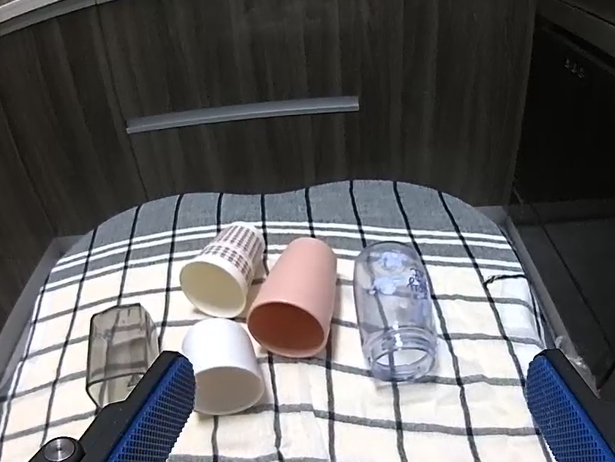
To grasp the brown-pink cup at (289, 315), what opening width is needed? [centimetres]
approximately 6.8 centimetres
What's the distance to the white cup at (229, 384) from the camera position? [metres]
approximately 0.338 metres
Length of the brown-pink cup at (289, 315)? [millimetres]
approximately 119 millimetres
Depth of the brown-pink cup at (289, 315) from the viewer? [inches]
approximately 16.1 inches
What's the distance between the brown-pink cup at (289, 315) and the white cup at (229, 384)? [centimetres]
approximately 9.4 centimetres
